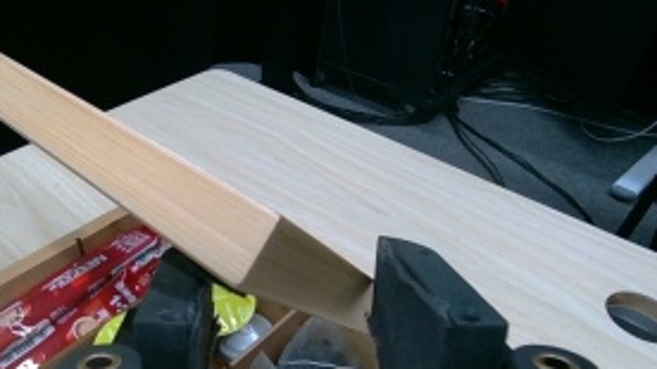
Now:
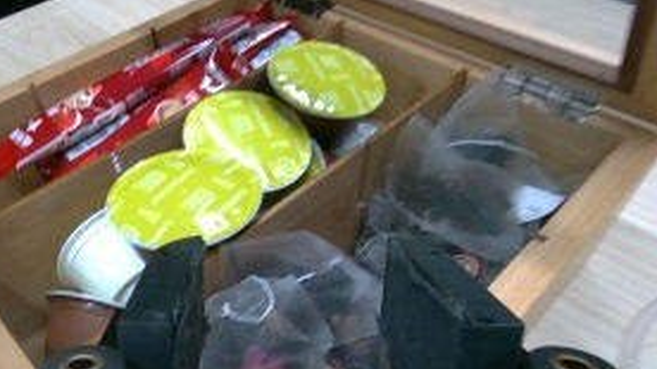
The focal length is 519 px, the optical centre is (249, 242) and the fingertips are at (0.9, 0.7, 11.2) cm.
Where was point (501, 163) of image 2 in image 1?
out of view
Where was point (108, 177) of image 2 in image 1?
out of view
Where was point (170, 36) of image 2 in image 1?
[94, 243]
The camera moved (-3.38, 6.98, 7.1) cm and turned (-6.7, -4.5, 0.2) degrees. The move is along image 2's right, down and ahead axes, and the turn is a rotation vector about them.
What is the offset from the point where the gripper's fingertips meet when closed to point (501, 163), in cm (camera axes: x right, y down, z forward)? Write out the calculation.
Match in image 1: out of view, so can't triangulate
Depth by eye ≈ 19.9 cm
Right of the camera = (x - centre x) · depth / focal length = (501 - 249) · 19.9 / 519 = 9.7 cm
Down from the camera = (y - centre y) · depth / focal length = (163 - 242) · 19.9 / 519 = -3.0 cm
From the fingertips = (right, down, depth) - fingertips = (9.7, -3.0, 19.9) - (0.9, 0.7, 11.2) = (8.8, -3.7, 8.7) cm
Is that point where the fingertips would close? no
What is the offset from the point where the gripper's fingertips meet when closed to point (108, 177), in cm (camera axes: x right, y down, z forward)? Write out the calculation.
Match in image 1: out of view, so can't triangulate
Depth by eye ≈ 20.6 cm
Right of the camera = (x - centre x) · depth / focal length = (108 - 249) · 20.6 / 519 = -5.6 cm
Down from the camera = (y - centre y) · depth / focal length = (177 - 242) · 20.6 / 519 = -2.6 cm
From the fingertips = (right, down, depth) - fingertips = (-5.6, -2.6, 20.6) - (0.9, 0.7, 11.2) = (-6.5, -3.3, 9.4) cm
Is that point where the fingertips would close? no
